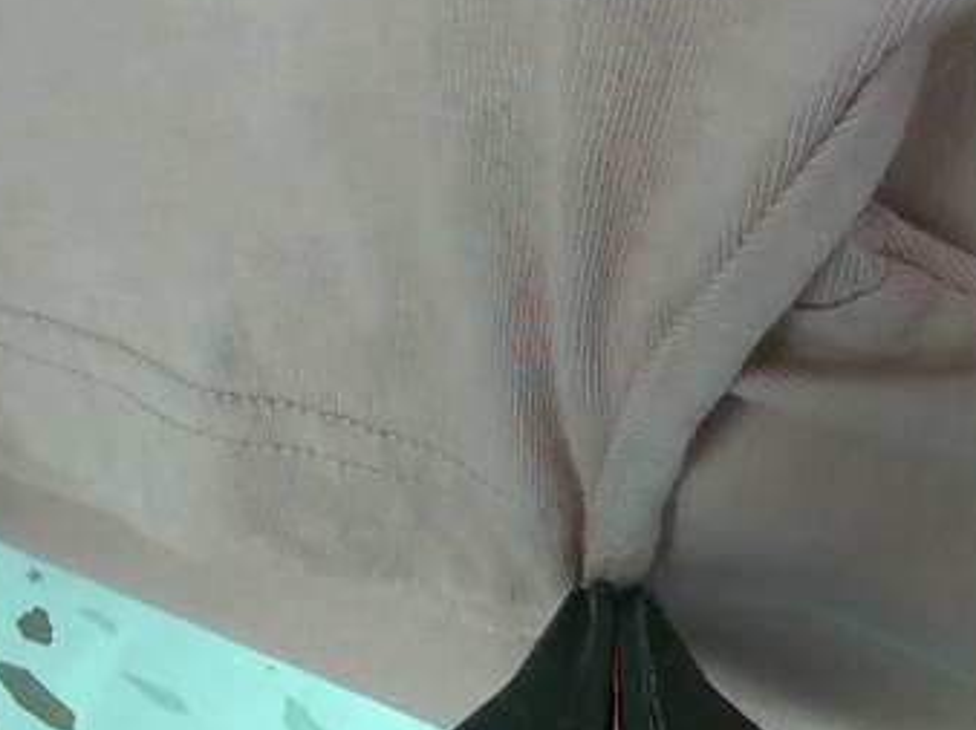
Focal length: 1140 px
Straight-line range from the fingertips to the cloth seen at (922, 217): 6.6 centimetres.
